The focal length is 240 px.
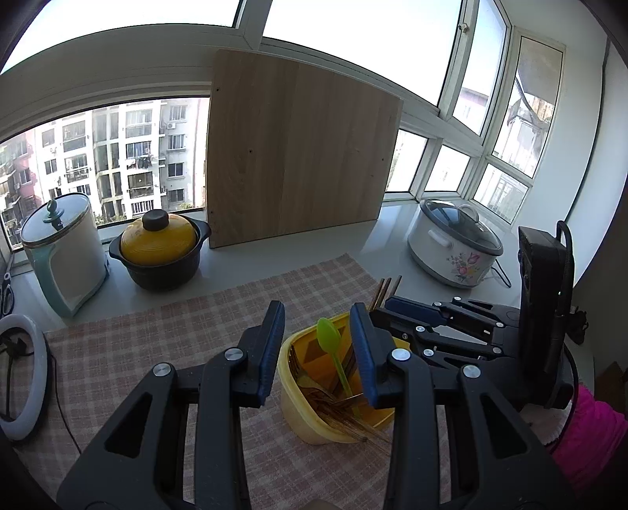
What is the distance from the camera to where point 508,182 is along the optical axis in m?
1.251

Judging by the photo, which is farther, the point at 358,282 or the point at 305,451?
the point at 358,282

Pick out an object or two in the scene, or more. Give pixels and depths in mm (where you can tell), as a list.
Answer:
- pale kettle (65, 251)
- flowered rice cooker (455, 245): 501 mm
- yellow-lidded black pot (159, 249): 332 mm

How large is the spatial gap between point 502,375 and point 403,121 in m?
0.822

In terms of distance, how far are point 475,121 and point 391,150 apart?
0.979 metres

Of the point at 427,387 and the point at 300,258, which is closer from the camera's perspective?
the point at 427,387

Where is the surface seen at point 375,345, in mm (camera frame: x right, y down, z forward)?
(24, 38, 88)

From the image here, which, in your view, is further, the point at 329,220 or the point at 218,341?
the point at 329,220

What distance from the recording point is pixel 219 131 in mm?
387

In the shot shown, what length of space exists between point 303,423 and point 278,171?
46.7cm

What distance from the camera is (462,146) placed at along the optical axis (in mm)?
1096

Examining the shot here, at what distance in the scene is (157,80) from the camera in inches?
11.16

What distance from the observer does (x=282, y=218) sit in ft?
1.889

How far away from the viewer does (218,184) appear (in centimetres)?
44.0

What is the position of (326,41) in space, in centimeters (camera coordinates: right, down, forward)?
(3.0, -55.3, 47.2)

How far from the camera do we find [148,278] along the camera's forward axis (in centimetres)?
32.6

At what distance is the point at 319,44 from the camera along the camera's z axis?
1.546 feet

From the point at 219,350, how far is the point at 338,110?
0.555m
